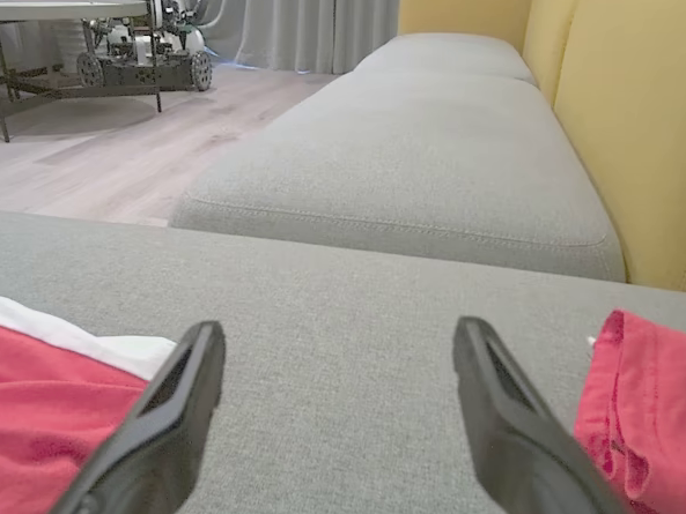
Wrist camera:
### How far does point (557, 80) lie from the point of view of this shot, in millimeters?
The camera is 1597 millimeters from point (557, 80).

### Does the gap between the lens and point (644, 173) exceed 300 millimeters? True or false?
true

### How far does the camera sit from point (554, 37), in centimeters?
It's roughly 164.4 centimeters from the lens.

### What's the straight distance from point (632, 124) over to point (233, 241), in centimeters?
Straight line: 56.4 centimeters.

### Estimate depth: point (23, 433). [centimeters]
Approximately 21.8 centimeters.

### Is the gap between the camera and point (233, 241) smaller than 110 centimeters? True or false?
true

